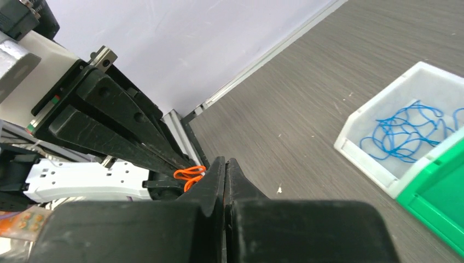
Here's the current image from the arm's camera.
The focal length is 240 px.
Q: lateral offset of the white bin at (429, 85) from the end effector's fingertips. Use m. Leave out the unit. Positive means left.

-0.320

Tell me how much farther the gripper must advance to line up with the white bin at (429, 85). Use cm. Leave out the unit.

21.4

